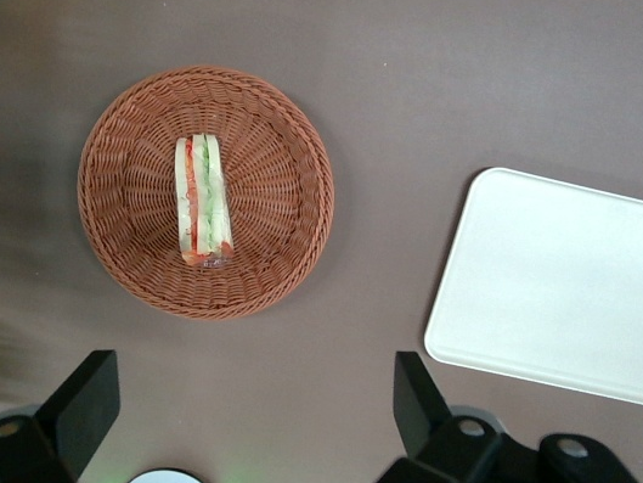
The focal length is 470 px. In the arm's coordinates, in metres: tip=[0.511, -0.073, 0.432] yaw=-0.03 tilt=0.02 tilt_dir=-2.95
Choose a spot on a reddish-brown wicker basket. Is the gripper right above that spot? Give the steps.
Reddish-brown wicker basket: pixel (274, 155)
Going straight down, the gripper lands at: (291, 191)
Offset right in the image ≈ -0.019 m
Offset up in the image ≈ 0.044 m
Image right, in the arm's axes = (cos(yaw), sin(yaw)) = (cos(-0.03), sin(-0.03)) = (1.000, -0.030)
Image up, in the arm's axes = (-sin(yaw), cos(yaw)) = (0.030, 1.000)
Move = offset right · image right + offset up · image up = -0.019 · (1.000, -0.030) + 0.044 · (0.030, 1.000) = (-0.018, 0.045) m
Target = tip + move = (0.511, -0.073) + (-0.018, 0.045) = (0.493, -0.028) m
Length of the move = √((-0.018)² + 0.045²) = 0.048 m
Lined up (within 0.02 m)? 0.048 ≥ 0.02, so no
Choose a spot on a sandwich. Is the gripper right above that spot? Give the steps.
Sandwich: pixel (203, 215)
Going straight down, the gripper lands at: (291, 191)
Offset right in the image ≈ -0.089 m
Offset up in the image ≈ -0.014 m
Image right, in the arm's axes = (cos(yaw), sin(yaw)) = (cos(-0.03), sin(-0.03)) = (1.000, -0.030)
Image up, in the arm's axes = (-sin(yaw), cos(yaw)) = (0.030, 1.000)
Move = offset right · image right + offset up · image up = -0.089 · (1.000, -0.030) + (-0.014) · (0.030, 1.000) = (-0.089, -0.011) m
Target = tip + move = (0.511, -0.073) + (-0.089, -0.011) = (0.422, -0.084) m
Length of the move = √((-0.089)² + (-0.011)²) = 0.090 m
Lined up (within 0.02 m)? 0.090 ≥ 0.02, so no
